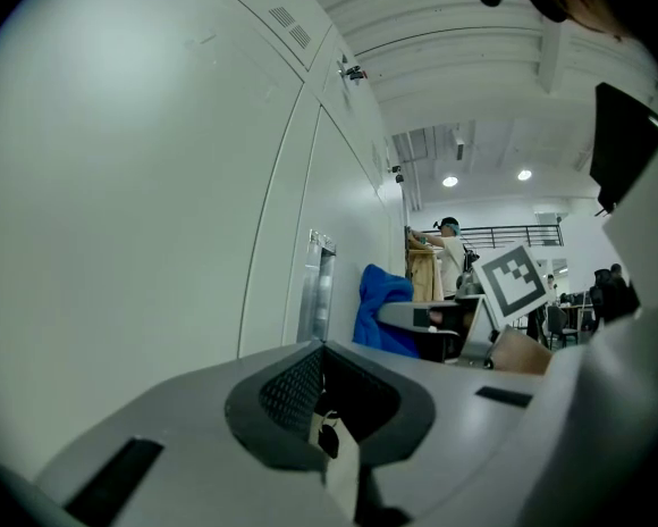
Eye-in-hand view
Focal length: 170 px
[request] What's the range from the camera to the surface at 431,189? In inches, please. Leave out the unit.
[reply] 203.0
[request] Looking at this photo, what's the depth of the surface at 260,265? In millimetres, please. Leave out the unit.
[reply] 90
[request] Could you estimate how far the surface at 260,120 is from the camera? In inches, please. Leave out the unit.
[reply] 3.3
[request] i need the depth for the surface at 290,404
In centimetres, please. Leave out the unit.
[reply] 7.1
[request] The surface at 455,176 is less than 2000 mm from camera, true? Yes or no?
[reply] No
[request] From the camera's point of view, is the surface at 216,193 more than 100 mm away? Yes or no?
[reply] No
